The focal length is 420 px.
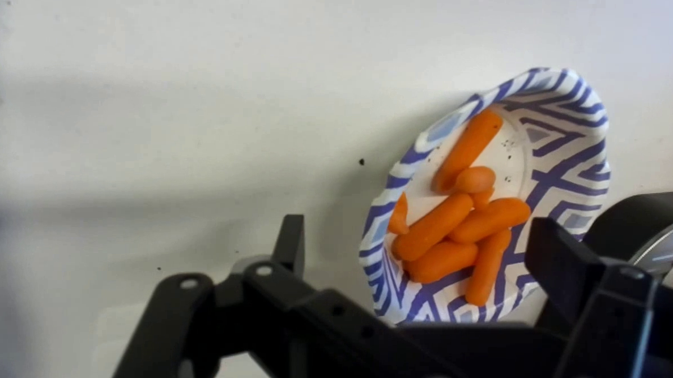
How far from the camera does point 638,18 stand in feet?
0.757

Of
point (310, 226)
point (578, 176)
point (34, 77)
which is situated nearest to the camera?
point (34, 77)

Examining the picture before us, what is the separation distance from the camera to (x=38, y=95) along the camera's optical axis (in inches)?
5.41

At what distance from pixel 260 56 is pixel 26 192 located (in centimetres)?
9.8

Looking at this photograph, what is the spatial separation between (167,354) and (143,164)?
0.321 ft

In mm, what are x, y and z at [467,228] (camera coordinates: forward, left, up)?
(230, -73, -22)

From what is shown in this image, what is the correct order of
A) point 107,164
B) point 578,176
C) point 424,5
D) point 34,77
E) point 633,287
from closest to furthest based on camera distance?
point 633,287
point 34,77
point 107,164
point 424,5
point 578,176

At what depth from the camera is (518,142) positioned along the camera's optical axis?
0.235 meters

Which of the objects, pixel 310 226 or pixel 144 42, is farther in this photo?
pixel 310 226

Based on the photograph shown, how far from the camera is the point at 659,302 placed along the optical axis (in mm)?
111

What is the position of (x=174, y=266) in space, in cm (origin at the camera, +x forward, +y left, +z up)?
(18.7, 7.3, -3.5)

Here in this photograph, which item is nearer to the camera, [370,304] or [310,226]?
[310,226]

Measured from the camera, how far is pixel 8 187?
0.481 ft

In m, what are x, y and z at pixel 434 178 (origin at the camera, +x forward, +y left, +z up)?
(0.223, -0.052, 0.006)

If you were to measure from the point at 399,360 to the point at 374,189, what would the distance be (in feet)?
0.466

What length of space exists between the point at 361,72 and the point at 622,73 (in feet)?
0.566

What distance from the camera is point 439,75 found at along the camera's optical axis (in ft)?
0.644

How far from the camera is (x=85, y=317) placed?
0.181 m

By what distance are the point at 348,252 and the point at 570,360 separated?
155mm

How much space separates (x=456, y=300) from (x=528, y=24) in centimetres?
15.8

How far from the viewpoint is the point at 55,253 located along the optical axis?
0.164 metres

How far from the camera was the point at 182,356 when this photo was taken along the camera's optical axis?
8.4 centimetres
